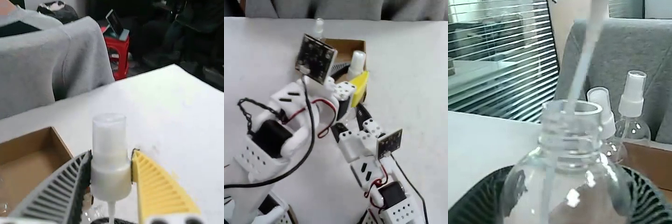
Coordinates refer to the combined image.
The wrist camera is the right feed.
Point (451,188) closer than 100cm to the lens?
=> Yes
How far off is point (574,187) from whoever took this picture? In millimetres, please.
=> 102mm
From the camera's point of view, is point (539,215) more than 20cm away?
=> No
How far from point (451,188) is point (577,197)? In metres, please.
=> 0.405m
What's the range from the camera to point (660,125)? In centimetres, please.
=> 55.2cm
